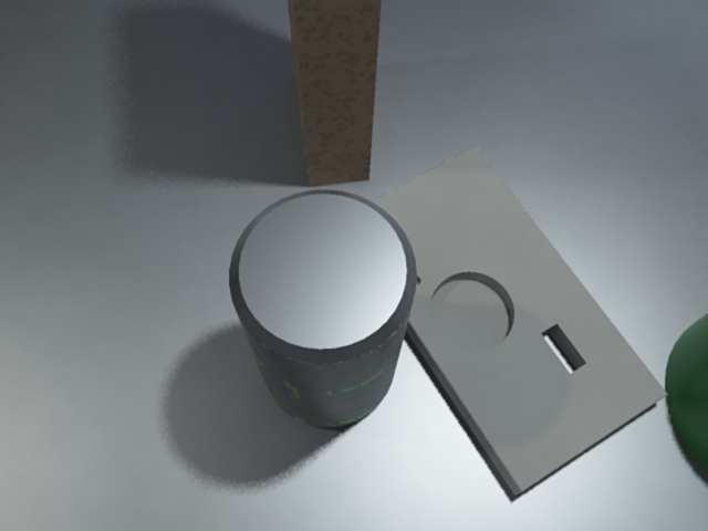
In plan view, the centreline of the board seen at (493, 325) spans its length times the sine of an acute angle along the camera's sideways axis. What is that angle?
approximately 33 degrees
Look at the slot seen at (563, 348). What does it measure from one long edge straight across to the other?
approximately 0.010 m
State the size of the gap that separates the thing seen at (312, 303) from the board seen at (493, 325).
approximately 0.009 m
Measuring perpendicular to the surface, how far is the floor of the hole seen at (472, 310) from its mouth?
approximately 0.009 m
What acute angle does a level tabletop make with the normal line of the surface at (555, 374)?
approximately 90 degrees
